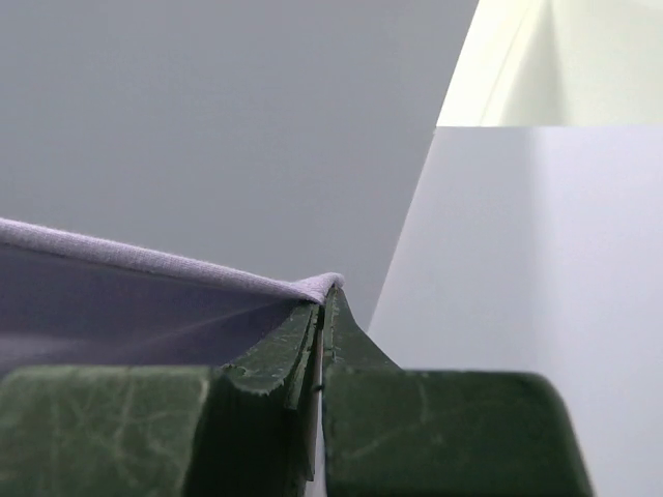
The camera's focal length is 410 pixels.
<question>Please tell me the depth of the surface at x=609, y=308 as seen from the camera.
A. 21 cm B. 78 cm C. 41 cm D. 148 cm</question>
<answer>C.</answer>
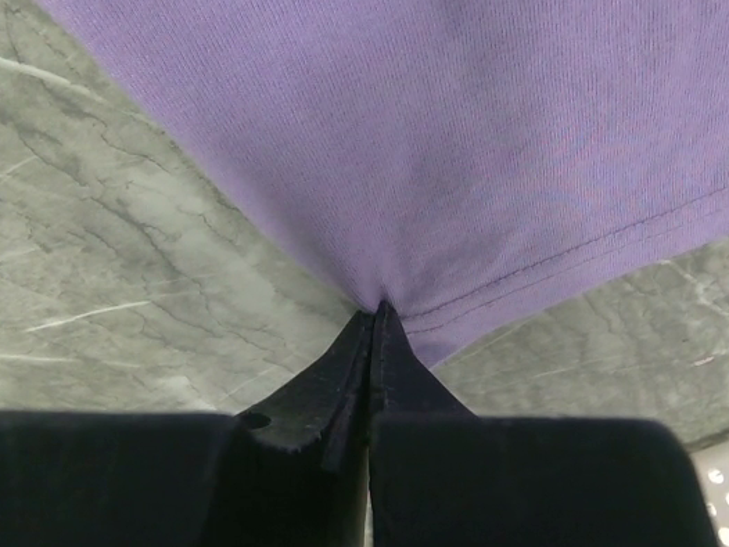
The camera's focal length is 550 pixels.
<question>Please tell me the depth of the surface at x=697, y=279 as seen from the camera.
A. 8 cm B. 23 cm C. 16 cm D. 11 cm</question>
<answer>C.</answer>
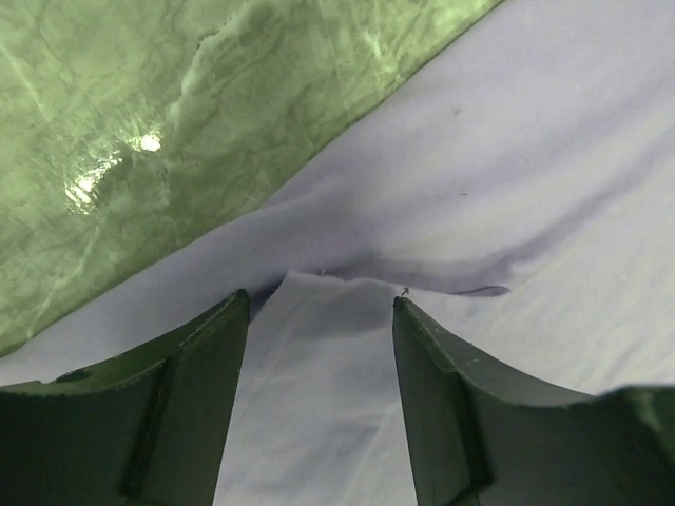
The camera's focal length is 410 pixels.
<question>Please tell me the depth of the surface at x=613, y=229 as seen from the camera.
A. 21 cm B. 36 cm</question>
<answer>A.</answer>
